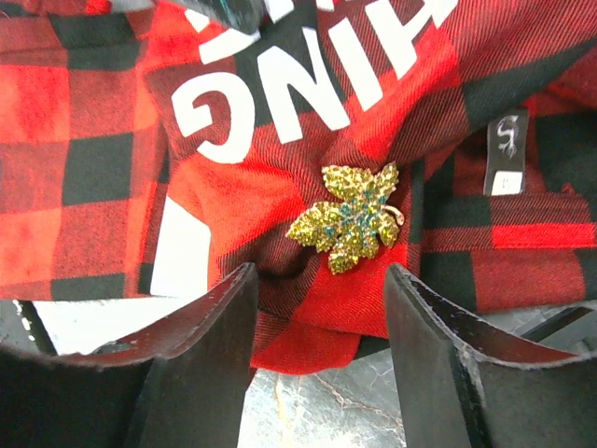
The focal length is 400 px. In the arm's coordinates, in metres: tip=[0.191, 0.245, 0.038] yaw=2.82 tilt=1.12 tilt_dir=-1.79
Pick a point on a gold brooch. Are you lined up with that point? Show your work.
Gold brooch: pixel (336, 226)
Going straight down, the gripper lands at: (320, 270)
Gap right in the image ≈ 0.008 m
Gap up in the image ≈ 0.013 m
Image right, in the arm's axes = (cos(yaw), sin(yaw)) = (cos(2.82), sin(2.82)) = (-0.949, 0.316)
Image up, in the arm's axes = (-sin(yaw), cos(yaw)) = (-0.316, -0.949)
Move = gap right × image right + gap up × image up = 0.008 × (-0.949, 0.316) + 0.013 × (-0.316, -0.949) = (-0.012, -0.010) m
Goal = tip + move = (0.191, 0.245) + (-0.012, -0.010) = (0.179, 0.235) m
Length of the move = √((-0.012)² + (-0.010)²) = 0.016 m
Lined up (within 0.02 m)? 0.016 < 0.02, so yes
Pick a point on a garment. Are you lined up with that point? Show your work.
Garment: pixel (107, 112)
Going straight down, the gripper lands at: (320, 270)
Gap right in the image ≈ -0.124 m
Gap up in the image ≈ 0.090 m
Image right, in the arm's axes = (cos(yaw), sin(yaw)) = (cos(2.82), sin(2.82)) = (-0.949, 0.316)
Image up, in the arm's axes = (-sin(yaw), cos(yaw)) = (-0.316, -0.949)
Move = gap right × image right + gap up × image up = -0.124 × (-0.949, 0.316) + 0.090 × (-0.316, -0.949) = (0.089, -0.125) m
Goal = tip + move = (0.191, 0.245) + (0.089, -0.125) = (0.280, 0.120) m
Length of the move = √(0.089² + (-0.125)²) = 0.153 m
Lined up (within 0.02 m)? 0.153 ≥ 0.02, so no
